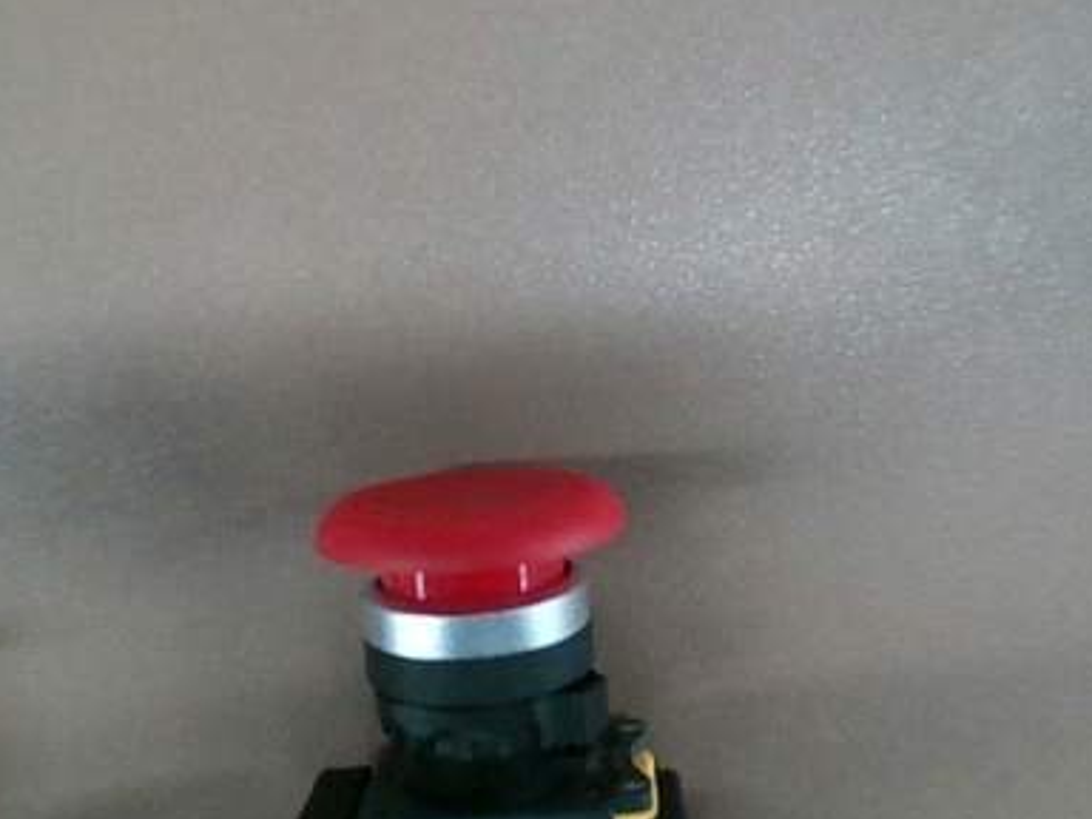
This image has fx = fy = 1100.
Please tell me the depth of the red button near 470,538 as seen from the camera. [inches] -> 5.5 in
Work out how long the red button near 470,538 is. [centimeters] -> 4.0 cm
